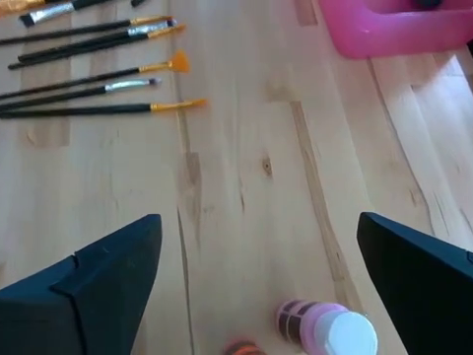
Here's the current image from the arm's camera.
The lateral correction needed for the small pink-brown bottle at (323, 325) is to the right.
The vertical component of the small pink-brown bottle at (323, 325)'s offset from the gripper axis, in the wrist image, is 8.0 centimeters down.
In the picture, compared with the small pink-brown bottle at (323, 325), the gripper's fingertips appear higher.
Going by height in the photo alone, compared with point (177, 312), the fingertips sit higher.
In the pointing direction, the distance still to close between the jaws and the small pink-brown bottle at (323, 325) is 3.6 centimeters.
